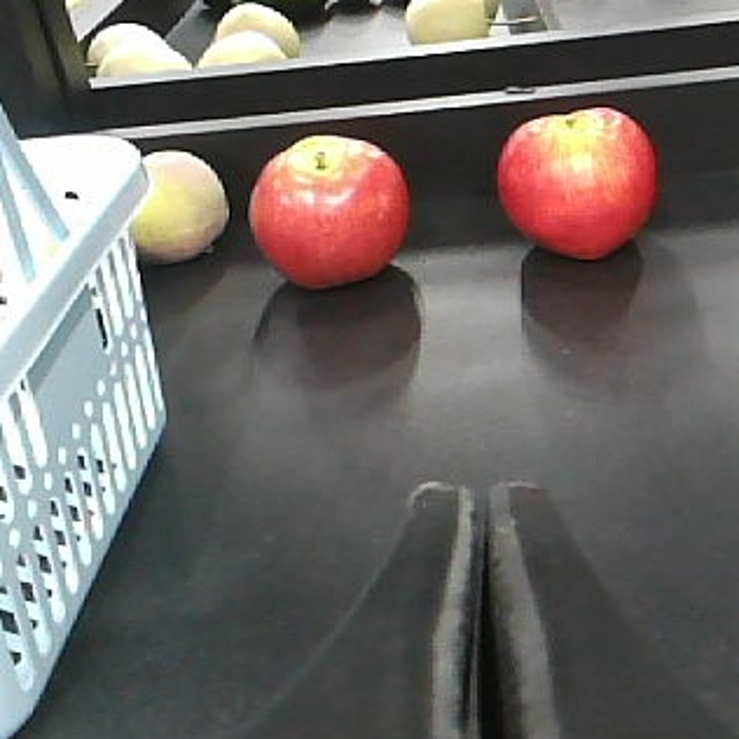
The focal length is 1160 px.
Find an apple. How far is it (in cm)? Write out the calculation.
Position in the image: (330, 202)
Opposite edges: (249, 212), (408, 212)
Apparent size = 408 - 249 = 159 px
Physical size ≈ 9.6 cm
Depth = focal length · physical size / apparent size = 1160 · 9.6 / 159 = 70.0 cm
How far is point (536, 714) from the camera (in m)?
0.077
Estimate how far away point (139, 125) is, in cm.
92.7
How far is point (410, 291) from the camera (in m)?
0.718
